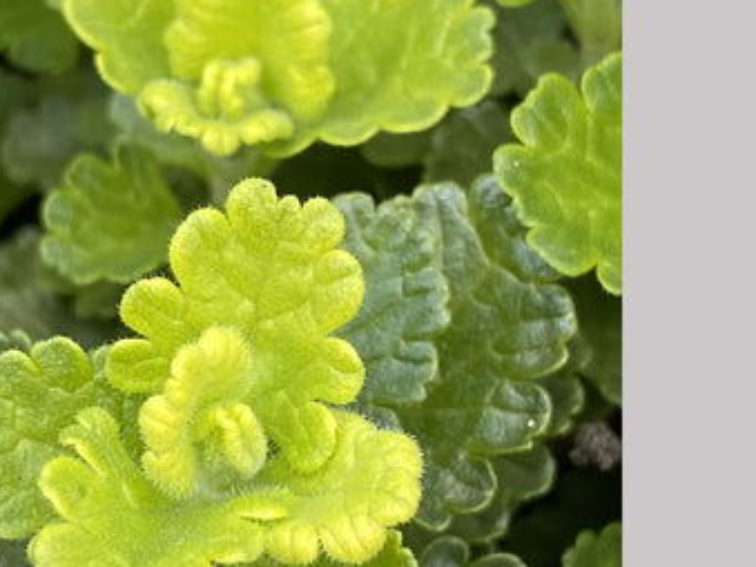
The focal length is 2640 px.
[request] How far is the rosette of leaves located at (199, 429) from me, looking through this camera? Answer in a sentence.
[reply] I'd estimate 17.1 cm.
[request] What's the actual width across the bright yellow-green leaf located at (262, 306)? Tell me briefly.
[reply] Something like 1.7 cm.
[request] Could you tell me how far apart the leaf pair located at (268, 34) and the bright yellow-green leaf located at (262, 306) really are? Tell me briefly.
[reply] Just about 2.6 cm.
